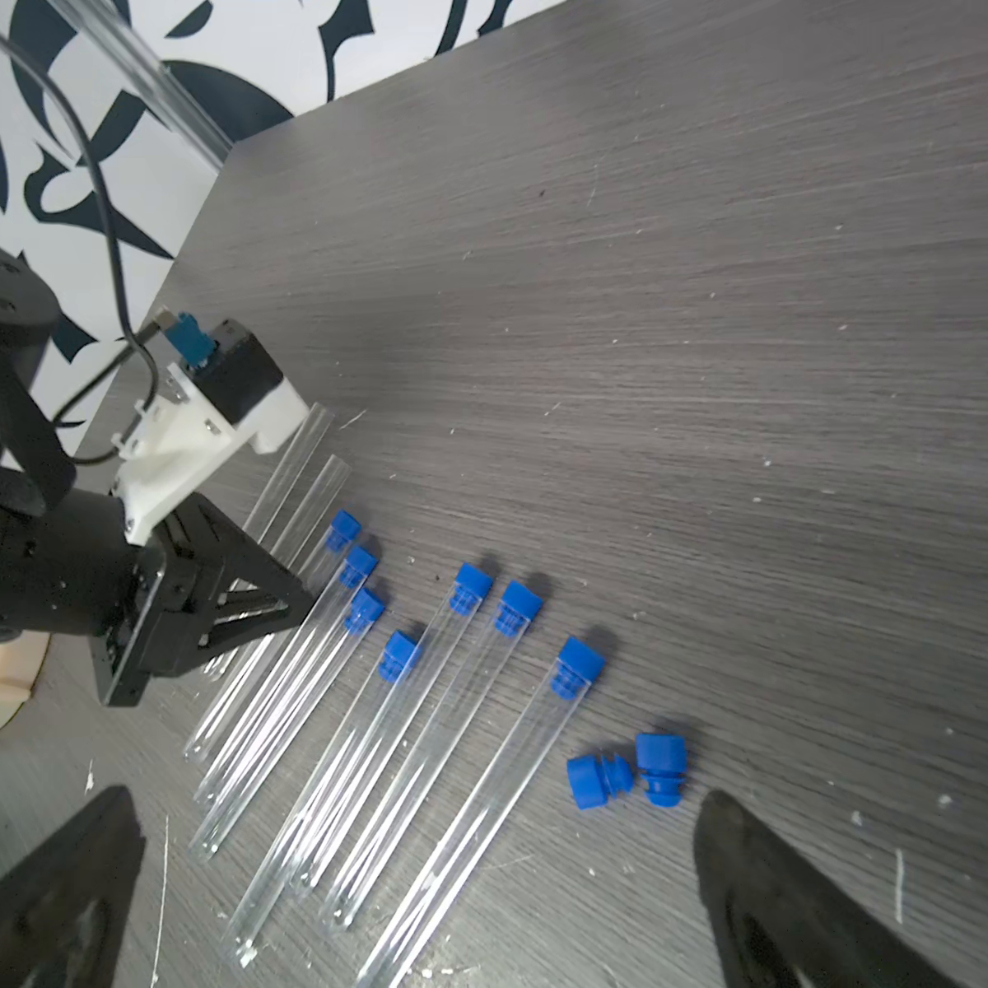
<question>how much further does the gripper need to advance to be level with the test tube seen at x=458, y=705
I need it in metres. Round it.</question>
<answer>0.12 metres</answer>
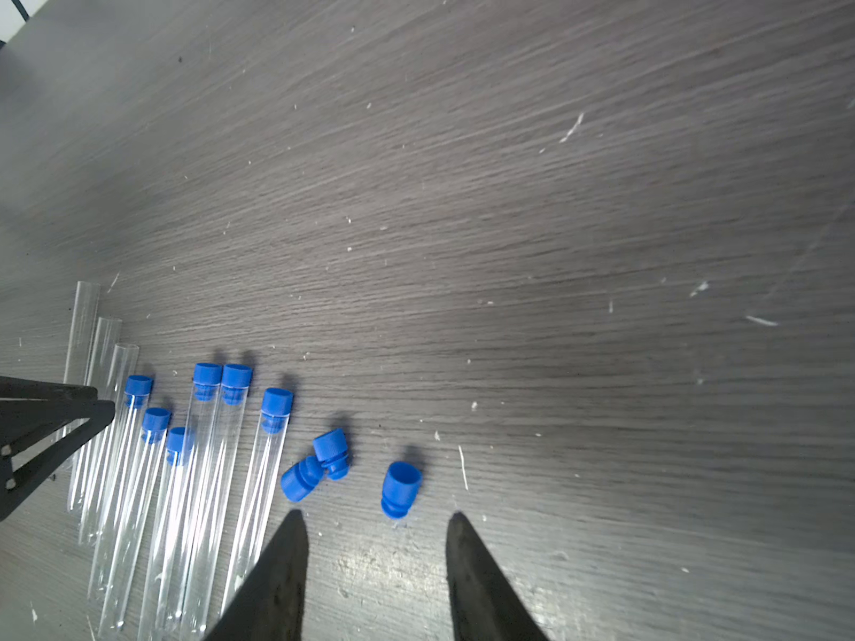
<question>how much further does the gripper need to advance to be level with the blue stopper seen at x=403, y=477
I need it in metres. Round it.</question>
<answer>0.05 metres</answer>
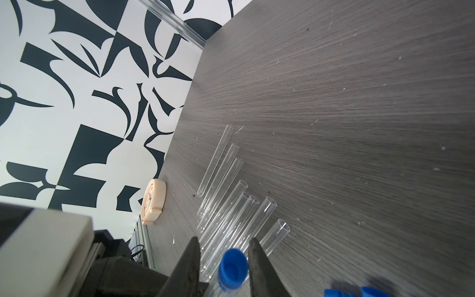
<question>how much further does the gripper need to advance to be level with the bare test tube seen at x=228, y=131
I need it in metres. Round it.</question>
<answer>0.27 metres</answer>
